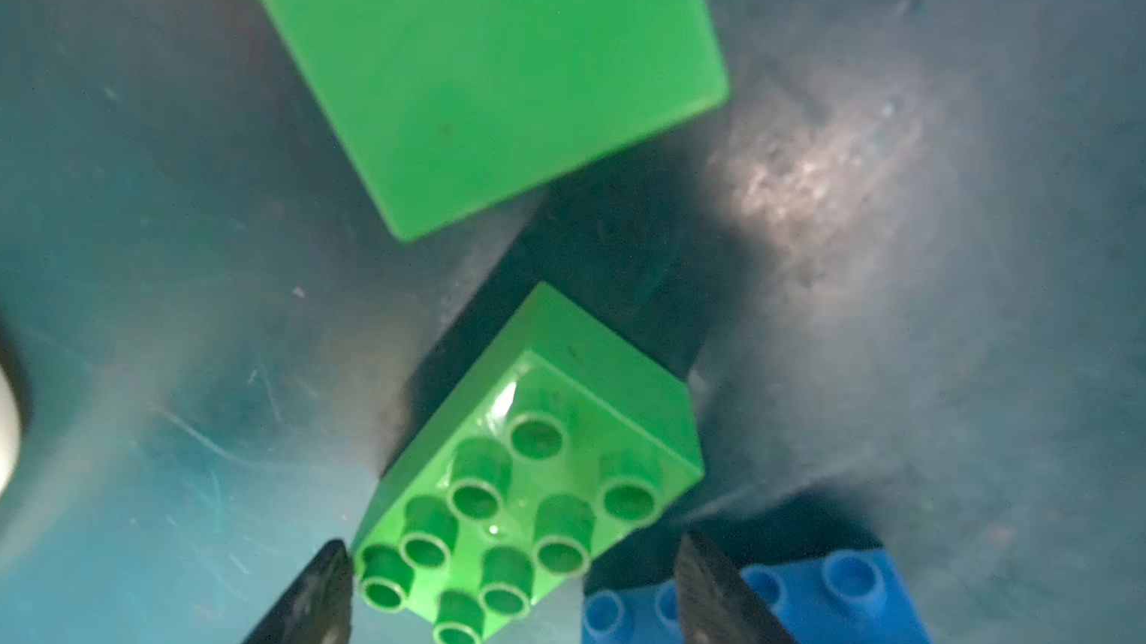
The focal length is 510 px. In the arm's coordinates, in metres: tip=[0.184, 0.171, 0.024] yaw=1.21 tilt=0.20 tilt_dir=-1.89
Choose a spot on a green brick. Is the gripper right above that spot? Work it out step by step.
Green brick: at (553, 455)
Spot straight below the gripper: (499, 561)
Gap right in the picture ≈ 0.009 m
Gap up in the picture ≈ 0.030 m
Picture right, in the arm's axes = (cos(yaw), sin(yaw)) = (cos(1.21), sin(1.21)) = (0.353, 0.936)
Picture up, in the arm's axes = (-sin(yaw), cos(yaw)) = (-0.936, 0.353)
Move = gap right × picture right + gap up × picture up = 0.009 × (0.353, 0.936) + 0.030 × (-0.936, 0.353) = (-0.025, 0.019) m
Target = tip + move = (0.184, 0.171) + (-0.025, 0.019) = (0.159, 0.190) m
Length of the move = √((-0.025)² + 0.019²) = 0.031 m
Lined up (within 0.02 m)? 0.031 ≥ 0.02, so no
